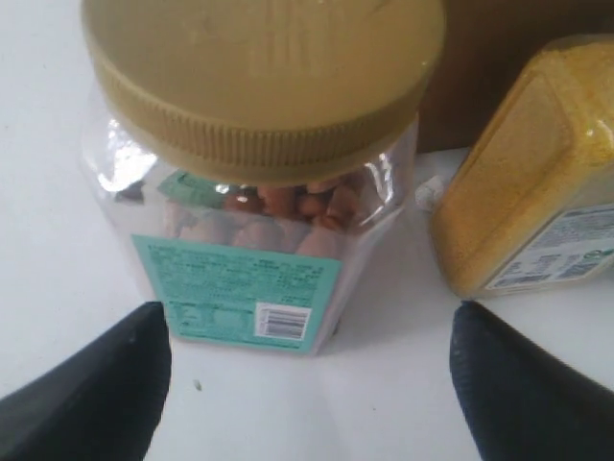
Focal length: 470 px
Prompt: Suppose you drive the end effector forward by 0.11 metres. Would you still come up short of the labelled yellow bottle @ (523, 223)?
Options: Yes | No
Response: No

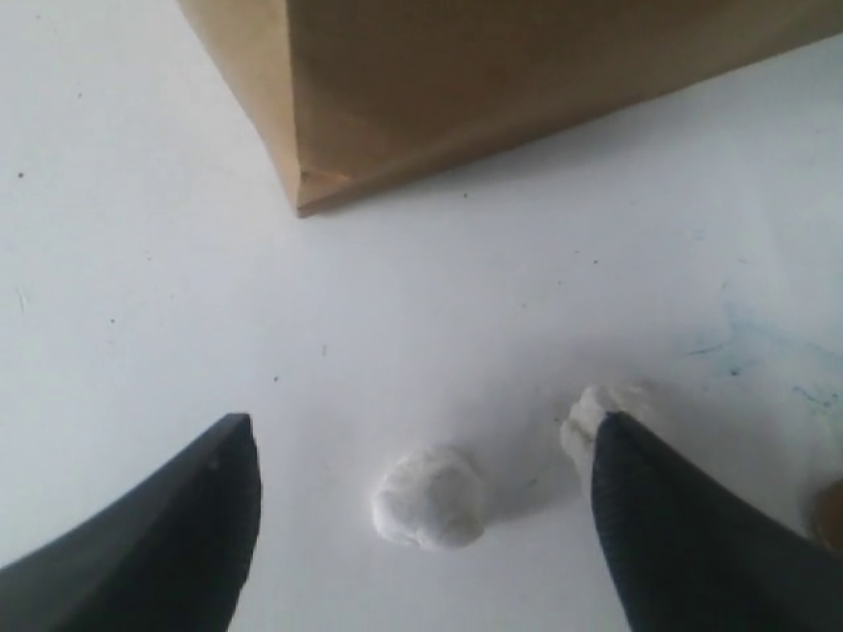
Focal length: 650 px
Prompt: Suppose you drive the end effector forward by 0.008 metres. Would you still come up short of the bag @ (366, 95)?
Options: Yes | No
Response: Yes

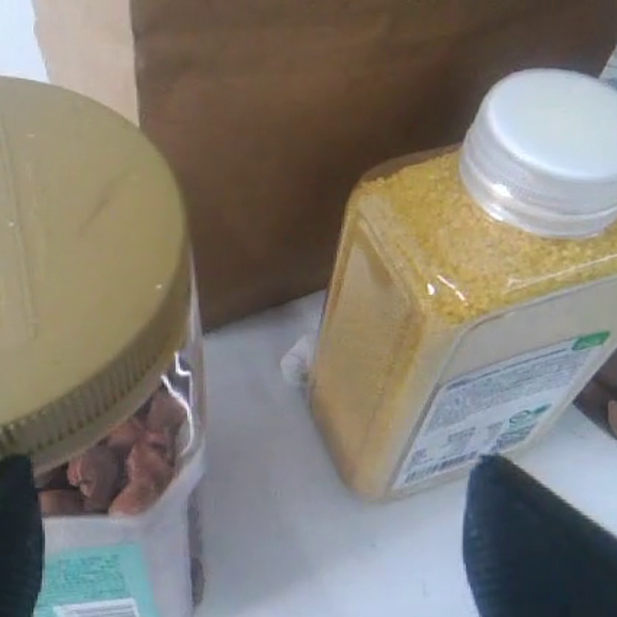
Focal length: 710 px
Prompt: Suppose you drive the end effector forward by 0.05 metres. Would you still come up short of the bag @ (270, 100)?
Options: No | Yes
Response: Yes

